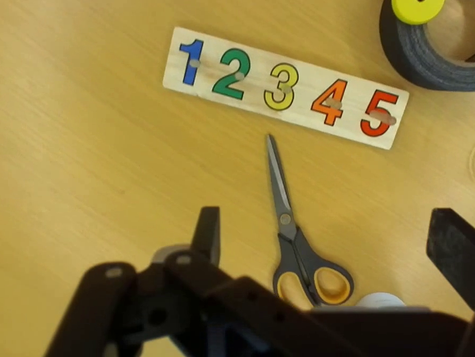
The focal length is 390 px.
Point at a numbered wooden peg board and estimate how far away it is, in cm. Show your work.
Location: (240, 76)
Edge pixels: (168, 56), (400, 121)
Apparent size = √((400 - 168)² + (121 - 56)²) = 241 px
True size ≈ 21.5 cm
Depth = focal length · true size / apparent size = 390 · 21.5 / 241 = 34.8 cm
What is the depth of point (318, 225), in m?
0.38
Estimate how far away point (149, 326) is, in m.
0.11
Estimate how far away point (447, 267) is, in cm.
14.5
